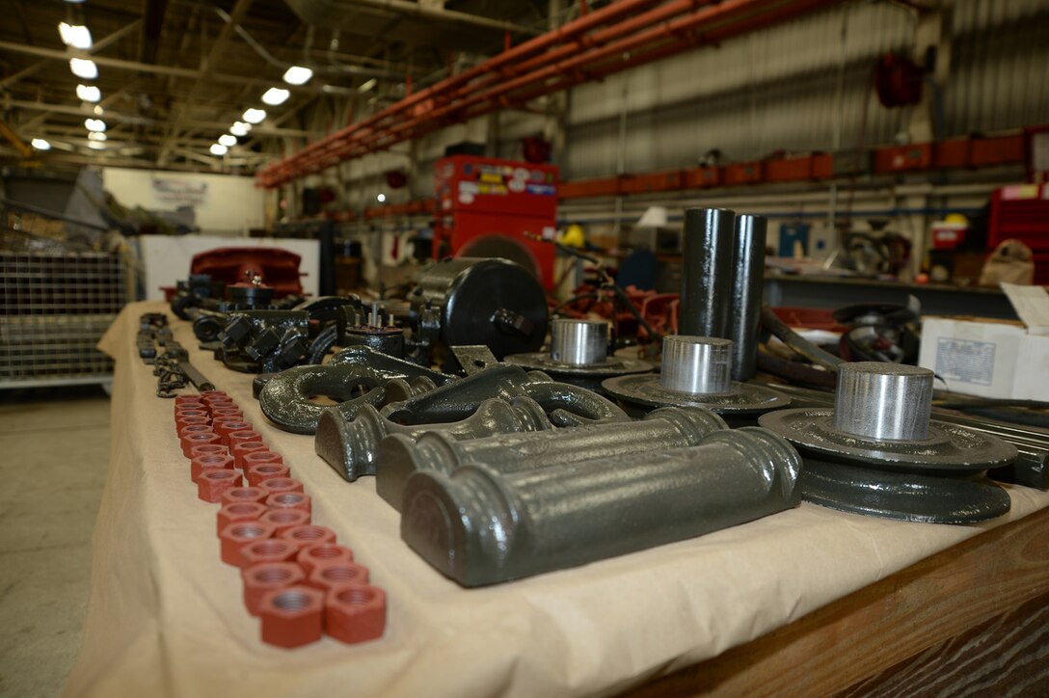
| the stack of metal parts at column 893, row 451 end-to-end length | 229 mm |
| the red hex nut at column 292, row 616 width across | 39 mm |
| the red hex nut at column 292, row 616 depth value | 524 mm |
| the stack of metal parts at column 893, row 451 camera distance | 784 mm |
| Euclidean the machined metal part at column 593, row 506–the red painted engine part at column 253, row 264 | 2197 mm |
